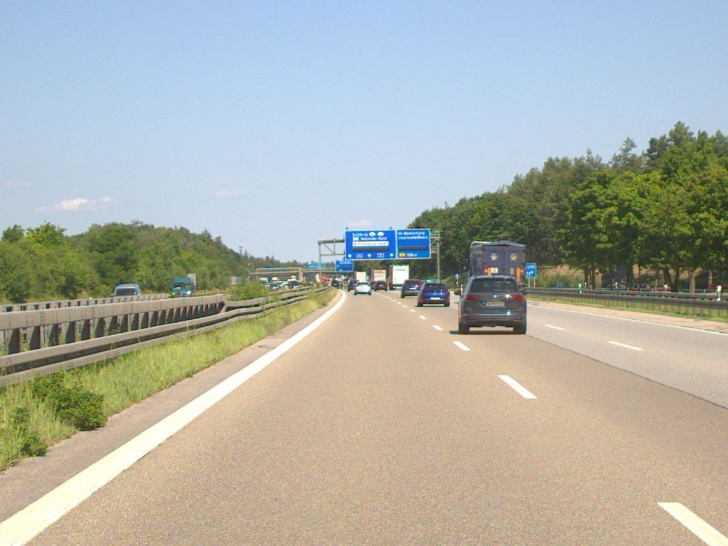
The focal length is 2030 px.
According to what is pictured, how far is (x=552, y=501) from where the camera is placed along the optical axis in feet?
44.0

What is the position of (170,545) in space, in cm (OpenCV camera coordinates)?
(-106, 149, 1116)

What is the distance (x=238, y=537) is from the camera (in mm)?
11479

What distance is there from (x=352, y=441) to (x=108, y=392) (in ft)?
11.9

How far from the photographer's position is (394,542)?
11242mm

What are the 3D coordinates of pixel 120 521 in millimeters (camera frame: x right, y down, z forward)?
(-1454, 1476, 12142)

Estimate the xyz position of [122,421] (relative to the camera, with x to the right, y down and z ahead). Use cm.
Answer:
(-242, 147, 2032)

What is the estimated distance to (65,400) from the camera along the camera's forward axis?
62.6 ft

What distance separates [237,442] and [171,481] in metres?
3.32

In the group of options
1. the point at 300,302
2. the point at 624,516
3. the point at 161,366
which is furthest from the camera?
the point at 300,302

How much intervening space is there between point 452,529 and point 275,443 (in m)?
6.10

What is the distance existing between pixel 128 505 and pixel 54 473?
2.11m

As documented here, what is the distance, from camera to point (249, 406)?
22696 millimetres

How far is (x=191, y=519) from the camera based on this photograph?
1226 centimetres

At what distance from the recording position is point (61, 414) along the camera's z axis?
17914 millimetres

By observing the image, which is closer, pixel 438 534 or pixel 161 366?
pixel 438 534

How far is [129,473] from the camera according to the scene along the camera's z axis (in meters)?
15.1

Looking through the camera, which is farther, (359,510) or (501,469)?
(501,469)

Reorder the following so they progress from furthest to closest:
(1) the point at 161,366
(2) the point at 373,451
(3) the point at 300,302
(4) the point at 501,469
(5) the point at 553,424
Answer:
1. (3) the point at 300,302
2. (1) the point at 161,366
3. (5) the point at 553,424
4. (2) the point at 373,451
5. (4) the point at 501,469

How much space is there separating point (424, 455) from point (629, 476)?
2.30 metres

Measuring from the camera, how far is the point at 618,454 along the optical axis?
16829 millimetres

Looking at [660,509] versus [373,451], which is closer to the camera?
[660,509]

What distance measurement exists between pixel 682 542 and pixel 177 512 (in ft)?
10.6
